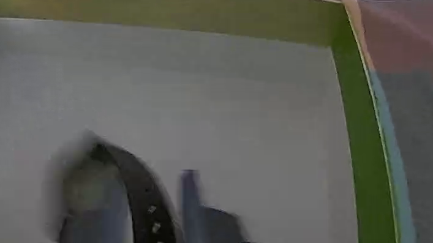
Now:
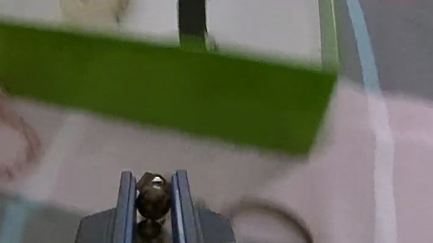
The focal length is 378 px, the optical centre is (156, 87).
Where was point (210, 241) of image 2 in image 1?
on the gripper
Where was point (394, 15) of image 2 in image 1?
[425, 105]
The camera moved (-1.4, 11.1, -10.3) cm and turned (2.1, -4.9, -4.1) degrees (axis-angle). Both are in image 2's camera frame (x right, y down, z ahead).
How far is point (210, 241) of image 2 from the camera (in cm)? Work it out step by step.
Match in image 1: it moves with the camera, so can't triangulate
Depth ≈ 8.8 cm
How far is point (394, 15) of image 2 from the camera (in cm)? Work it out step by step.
Match in image 1: (425, 105)
Lens distortion: too large to triangulate
Depth ≈ 32.1 cm
